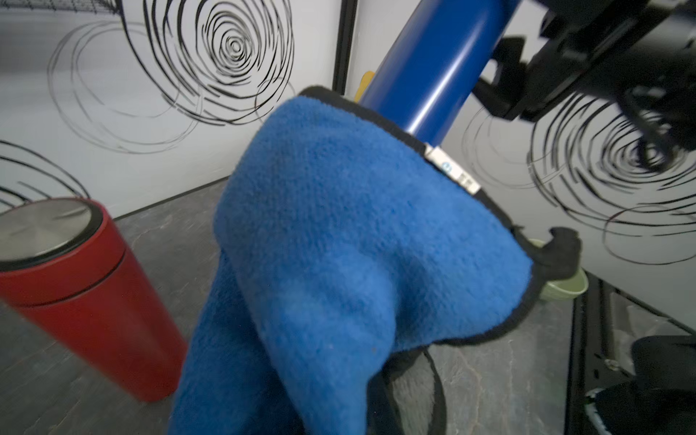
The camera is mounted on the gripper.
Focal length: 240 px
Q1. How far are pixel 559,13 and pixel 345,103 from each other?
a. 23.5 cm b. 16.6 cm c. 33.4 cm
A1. b

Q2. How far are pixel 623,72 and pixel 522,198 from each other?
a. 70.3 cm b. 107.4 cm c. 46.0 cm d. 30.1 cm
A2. c

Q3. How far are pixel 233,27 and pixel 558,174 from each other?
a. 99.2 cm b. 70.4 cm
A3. b

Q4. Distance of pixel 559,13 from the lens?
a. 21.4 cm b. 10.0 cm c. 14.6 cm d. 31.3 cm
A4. c

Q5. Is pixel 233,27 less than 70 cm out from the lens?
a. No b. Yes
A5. b

